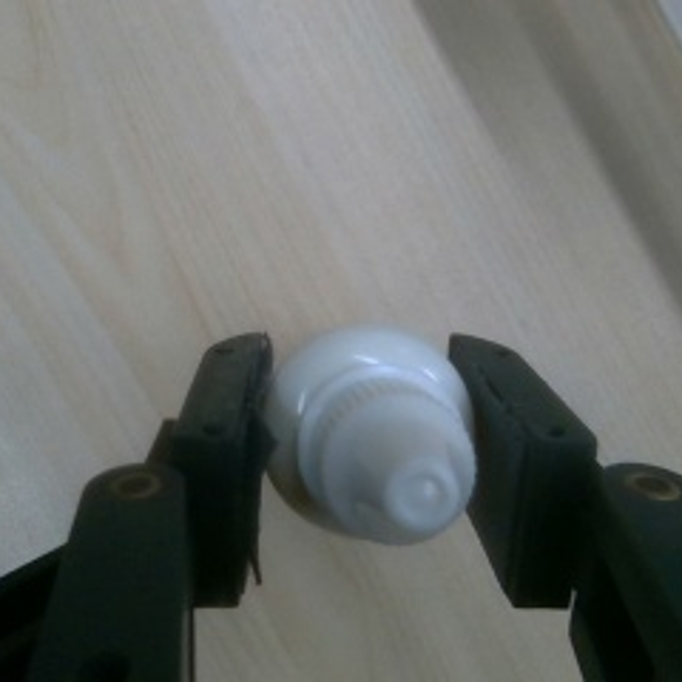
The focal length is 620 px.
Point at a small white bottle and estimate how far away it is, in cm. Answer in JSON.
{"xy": [367, 404], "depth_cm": 7.7}
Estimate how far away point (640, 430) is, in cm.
15.9
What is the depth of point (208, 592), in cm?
7.6
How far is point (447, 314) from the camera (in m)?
0.155
